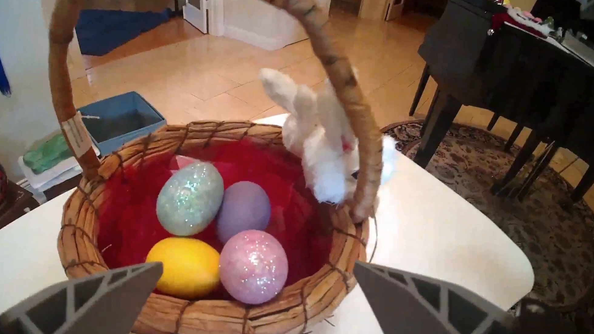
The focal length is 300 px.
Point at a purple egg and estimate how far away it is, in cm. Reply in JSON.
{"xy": [245, 209], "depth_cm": 20.6}
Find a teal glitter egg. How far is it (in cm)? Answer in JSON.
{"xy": [191, 196], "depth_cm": 18.9}
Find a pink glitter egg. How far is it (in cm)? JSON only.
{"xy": [253, 261], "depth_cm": 16.5}
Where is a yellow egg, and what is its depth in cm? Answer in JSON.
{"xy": [191, 261], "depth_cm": 18.5}
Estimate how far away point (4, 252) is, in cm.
31.1
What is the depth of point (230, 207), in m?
0.207
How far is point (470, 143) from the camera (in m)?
1.980
